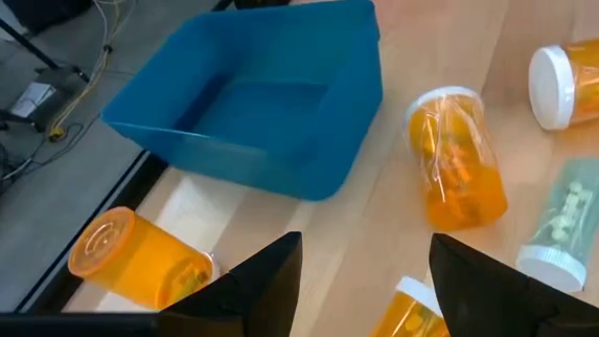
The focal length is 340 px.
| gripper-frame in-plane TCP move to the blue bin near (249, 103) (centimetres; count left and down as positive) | [+9.2, -2.6] |
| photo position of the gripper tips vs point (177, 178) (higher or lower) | lower |
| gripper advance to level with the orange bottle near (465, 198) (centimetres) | 5.6 |
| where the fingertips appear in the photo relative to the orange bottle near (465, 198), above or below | below |
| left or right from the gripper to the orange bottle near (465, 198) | right |
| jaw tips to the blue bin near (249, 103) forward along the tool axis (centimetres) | 22.3 |
